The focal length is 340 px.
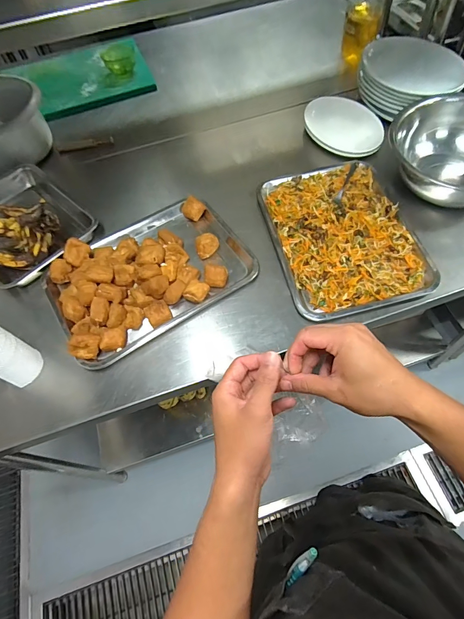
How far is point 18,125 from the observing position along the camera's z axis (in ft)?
3.284

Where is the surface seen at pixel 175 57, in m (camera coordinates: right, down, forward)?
(-0.215, -0.981, 1.428)

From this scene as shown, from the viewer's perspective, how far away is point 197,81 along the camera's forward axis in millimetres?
1232

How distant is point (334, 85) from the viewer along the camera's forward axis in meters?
1.244

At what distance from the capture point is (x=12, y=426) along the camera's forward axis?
67.2 centimetres

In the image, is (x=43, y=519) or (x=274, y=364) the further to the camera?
(x=43, y=519)

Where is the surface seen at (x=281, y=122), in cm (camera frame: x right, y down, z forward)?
(15.4, -55.6, 104.9)

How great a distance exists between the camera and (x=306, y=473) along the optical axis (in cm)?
129.9

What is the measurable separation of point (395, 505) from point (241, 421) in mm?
398

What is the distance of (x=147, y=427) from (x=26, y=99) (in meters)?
1.124

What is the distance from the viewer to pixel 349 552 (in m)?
0.322

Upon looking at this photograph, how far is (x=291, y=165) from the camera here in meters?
1.021

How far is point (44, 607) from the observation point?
47.03 inches

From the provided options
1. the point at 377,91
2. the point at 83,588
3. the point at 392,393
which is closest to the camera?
the point at 392,393

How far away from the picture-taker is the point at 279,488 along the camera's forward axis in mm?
1300

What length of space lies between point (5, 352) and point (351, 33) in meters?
1.409

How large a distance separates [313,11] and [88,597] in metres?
2.368

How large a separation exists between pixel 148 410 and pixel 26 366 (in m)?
0.736

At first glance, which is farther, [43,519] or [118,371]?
[43,519]

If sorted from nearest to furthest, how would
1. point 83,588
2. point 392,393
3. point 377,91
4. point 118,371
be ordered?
point 392,393, point 118,371, point 377,91, point 83,588

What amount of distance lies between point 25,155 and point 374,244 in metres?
0.992

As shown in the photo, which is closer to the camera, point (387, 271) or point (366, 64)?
point (387, 271)

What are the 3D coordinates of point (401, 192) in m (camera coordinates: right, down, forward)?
(0.454, -0.306, 0.889)
